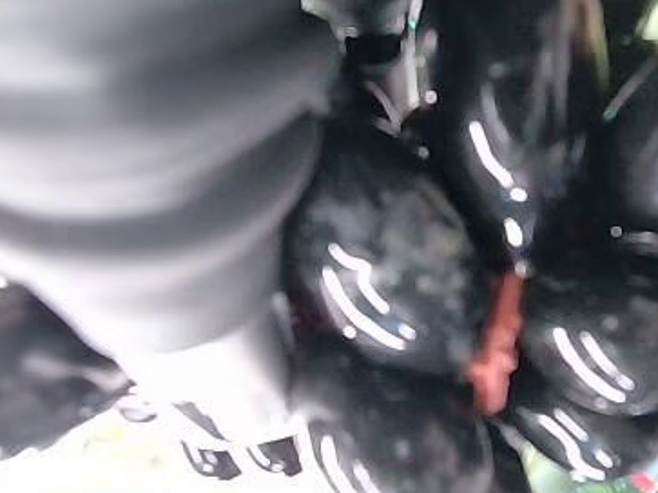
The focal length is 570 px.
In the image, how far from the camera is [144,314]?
0.070m

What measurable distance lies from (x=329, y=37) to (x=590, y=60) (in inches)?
1.36

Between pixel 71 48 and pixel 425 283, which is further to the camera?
pixel 425 283

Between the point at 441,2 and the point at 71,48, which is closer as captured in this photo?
the point at 71,48

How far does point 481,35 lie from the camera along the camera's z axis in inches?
2.80

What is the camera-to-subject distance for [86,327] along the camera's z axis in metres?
0.072

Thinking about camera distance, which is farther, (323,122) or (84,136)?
(323,122)

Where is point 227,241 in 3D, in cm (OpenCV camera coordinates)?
(-1.1, 0.0, 6.6)

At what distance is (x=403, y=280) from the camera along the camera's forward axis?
7.3 cm

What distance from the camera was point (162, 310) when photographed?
0.070m

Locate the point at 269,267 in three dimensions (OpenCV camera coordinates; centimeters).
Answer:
(-0.7, 0.3, 7.3)

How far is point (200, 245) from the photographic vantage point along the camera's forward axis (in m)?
0.065

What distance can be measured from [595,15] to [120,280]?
6.6 centimetres

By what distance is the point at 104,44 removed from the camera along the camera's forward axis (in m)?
0.052

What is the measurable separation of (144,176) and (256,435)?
4.7 cm

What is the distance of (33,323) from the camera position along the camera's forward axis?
9.3cm

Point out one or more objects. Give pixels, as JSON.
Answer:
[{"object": "grapes", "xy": [561, 285]}]

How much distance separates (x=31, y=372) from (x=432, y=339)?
0.202 feet
